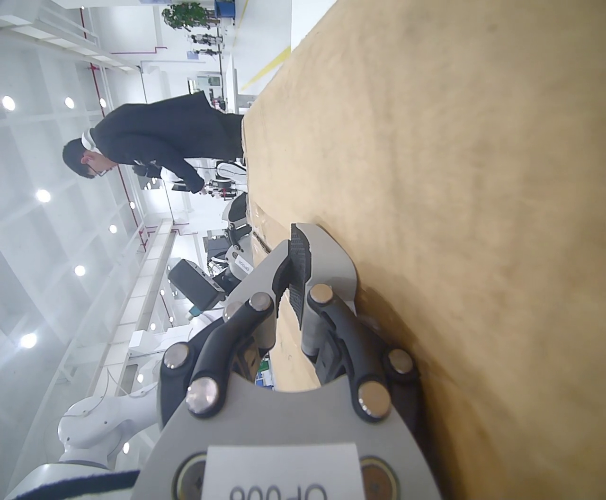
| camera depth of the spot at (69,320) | 4226 millimeters |
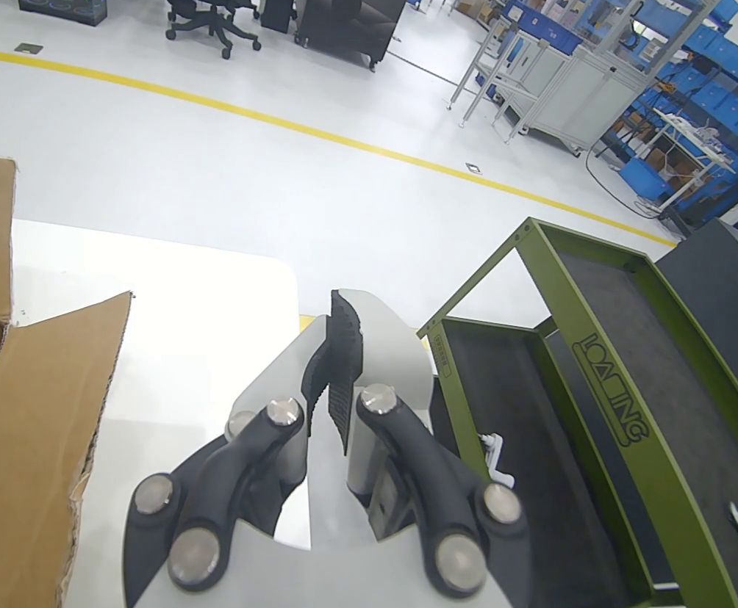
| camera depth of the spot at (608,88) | 3408 millimeters |
